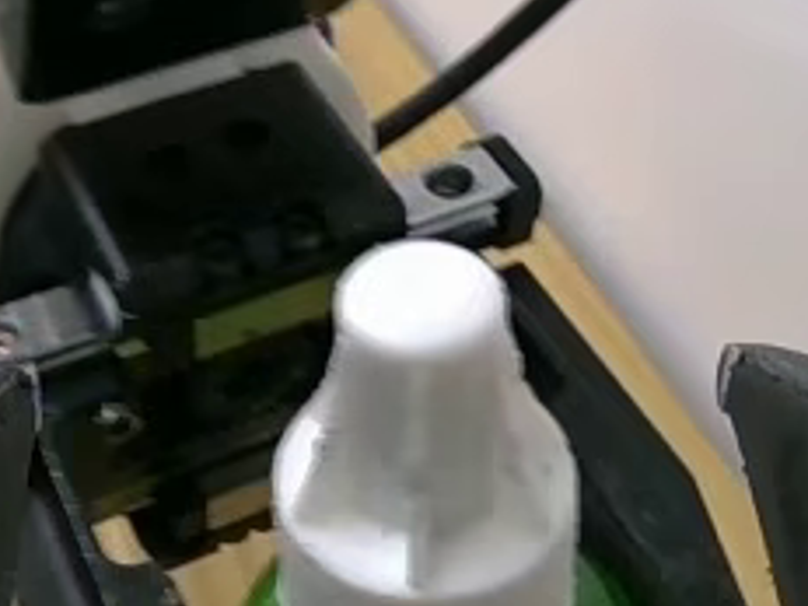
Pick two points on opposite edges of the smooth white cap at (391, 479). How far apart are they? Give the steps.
True size ≈ 2.6 cm
Opposite edges: (274, 479), (575, 479)
Apparent size = 575 - 274 = 301 px
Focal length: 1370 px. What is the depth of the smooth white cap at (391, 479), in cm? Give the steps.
Distance = focal length * true size / apparent size = 1370 * 2.6 / 301 = 11.8 cm
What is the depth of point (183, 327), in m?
0.15
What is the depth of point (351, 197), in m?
0.16
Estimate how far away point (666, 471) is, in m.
0.16
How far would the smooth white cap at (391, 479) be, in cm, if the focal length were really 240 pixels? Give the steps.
Distance = focal length * true size / apparent size = 240 * 2.6 / 301 = 2.1 cm
